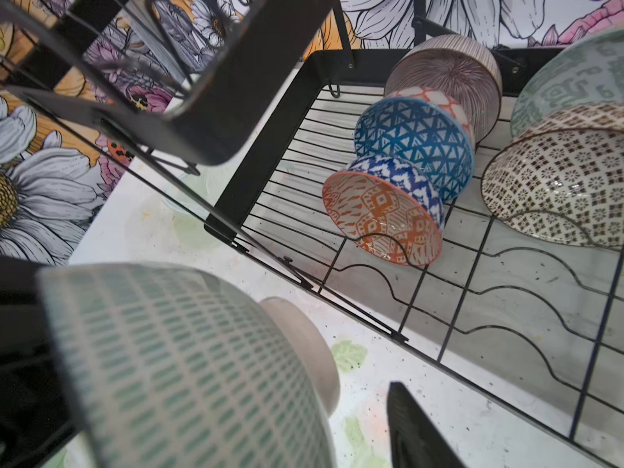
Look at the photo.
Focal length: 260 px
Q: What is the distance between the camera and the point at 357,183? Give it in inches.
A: 10.5 inches
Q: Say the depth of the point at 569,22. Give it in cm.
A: 31.3 centimeters
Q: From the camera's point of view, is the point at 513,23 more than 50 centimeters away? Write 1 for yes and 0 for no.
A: 0
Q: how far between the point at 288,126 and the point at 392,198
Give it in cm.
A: 19.5 centimeters
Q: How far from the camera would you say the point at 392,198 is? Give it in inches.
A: 10.6 inches
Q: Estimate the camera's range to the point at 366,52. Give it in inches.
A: 13.3 inches
